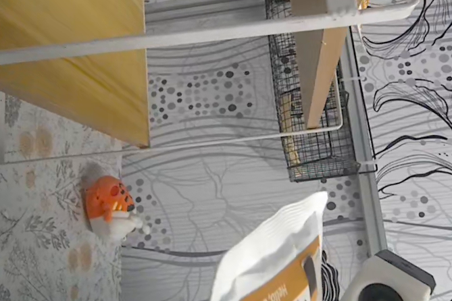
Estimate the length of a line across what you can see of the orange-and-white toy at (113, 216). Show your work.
True size ≈ 8.5 cm
Edges: (93, 183), (125, 235)
Size in pixels = √((125 − 93)² + (235 − 183)²) = 61 px
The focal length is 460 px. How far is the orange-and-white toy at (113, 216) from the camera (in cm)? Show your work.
Depth = focal length × true size ÷ size in pixels = 460 × 8.5 ÷ 61 = 64.1 cm
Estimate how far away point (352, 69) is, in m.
0.89
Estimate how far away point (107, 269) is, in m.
0.73
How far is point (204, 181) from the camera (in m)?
0.89
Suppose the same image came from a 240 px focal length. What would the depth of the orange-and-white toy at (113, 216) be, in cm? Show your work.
Depth = focal length × true size ÷ size in pixels = 240 × 8.5 ÷ 61 = 33.4 cm
